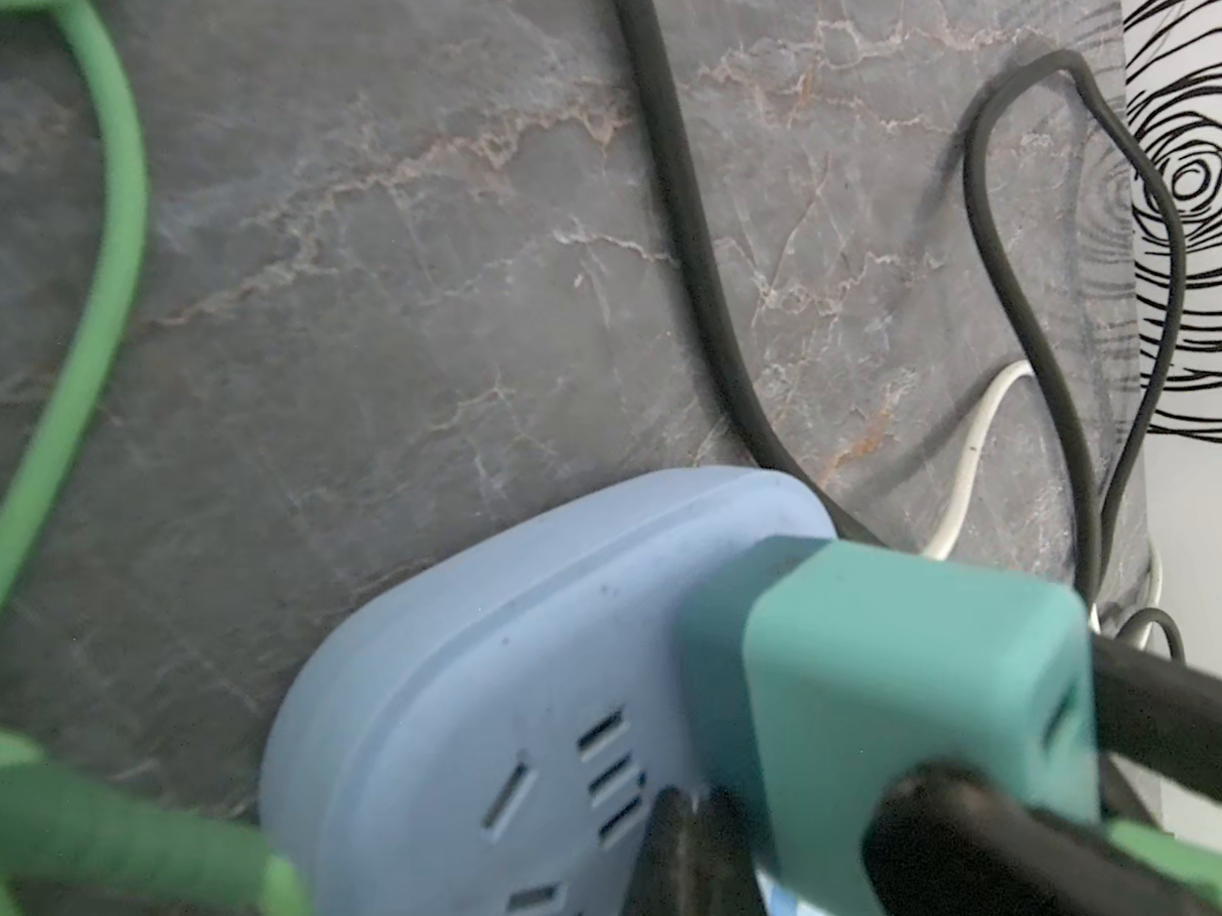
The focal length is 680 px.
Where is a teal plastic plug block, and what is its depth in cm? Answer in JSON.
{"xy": [865, 662], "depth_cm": 7.4}
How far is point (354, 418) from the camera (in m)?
0.098
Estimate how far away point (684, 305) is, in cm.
14.3
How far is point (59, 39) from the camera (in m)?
0.076
